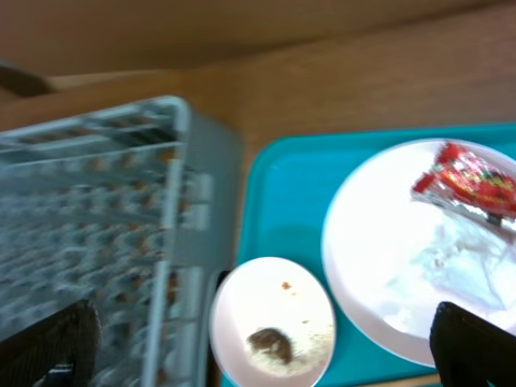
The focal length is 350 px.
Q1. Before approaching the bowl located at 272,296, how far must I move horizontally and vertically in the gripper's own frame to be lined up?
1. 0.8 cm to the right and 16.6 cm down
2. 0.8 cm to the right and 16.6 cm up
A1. 1. 0.8 cm to the right and 16.6 cm down

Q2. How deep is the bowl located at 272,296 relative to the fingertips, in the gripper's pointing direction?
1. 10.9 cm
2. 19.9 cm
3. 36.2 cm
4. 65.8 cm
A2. 2. 19.9 cm

